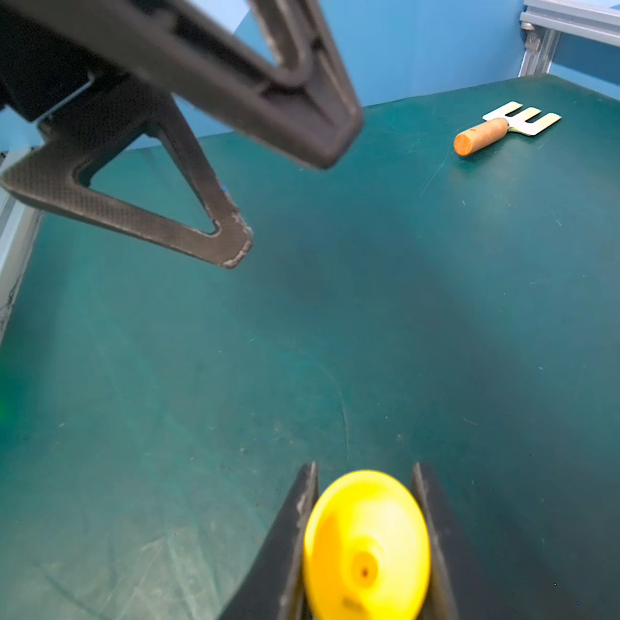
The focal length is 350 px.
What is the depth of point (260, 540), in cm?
14.9
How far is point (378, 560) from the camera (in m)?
0.075
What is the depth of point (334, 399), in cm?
19.3
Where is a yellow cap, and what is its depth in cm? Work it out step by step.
Position in the image: (366, 545)
Endpoints: (304, 545), (429, 545)
Span in pixels = 429 - 304 = 125 px
Real span ≈ 2.6 cm
Depth = focal length * real span / span in pixels = 350 * 2.6 / 125 = 7.3 cm
